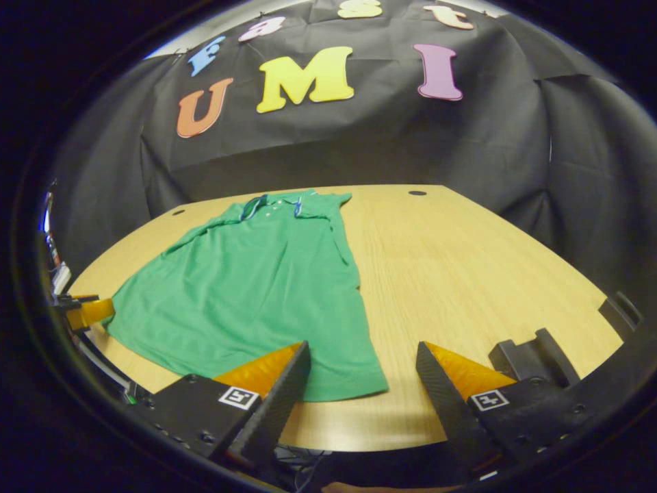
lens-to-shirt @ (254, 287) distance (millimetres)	253
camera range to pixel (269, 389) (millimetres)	83
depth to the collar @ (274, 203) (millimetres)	570
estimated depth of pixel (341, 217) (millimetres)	420
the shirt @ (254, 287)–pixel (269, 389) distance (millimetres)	182
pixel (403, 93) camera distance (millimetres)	498
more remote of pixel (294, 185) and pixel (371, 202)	pixel (294, 185)
